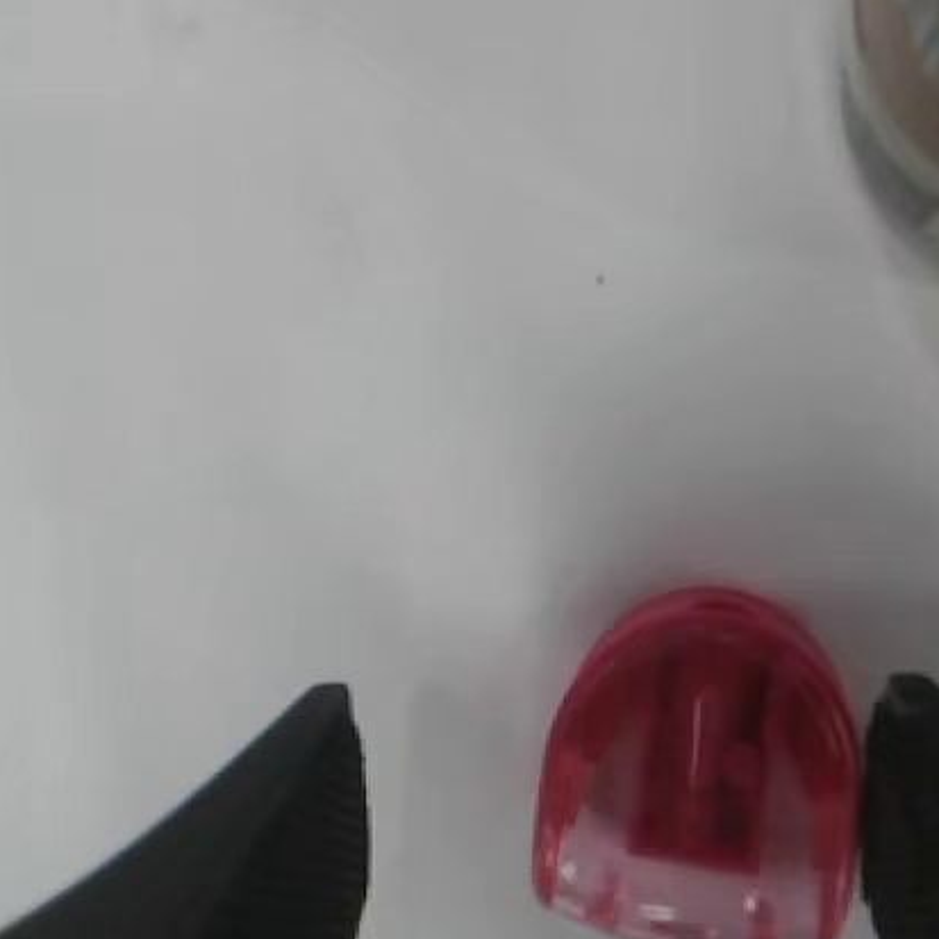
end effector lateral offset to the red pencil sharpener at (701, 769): right: 1.0cm
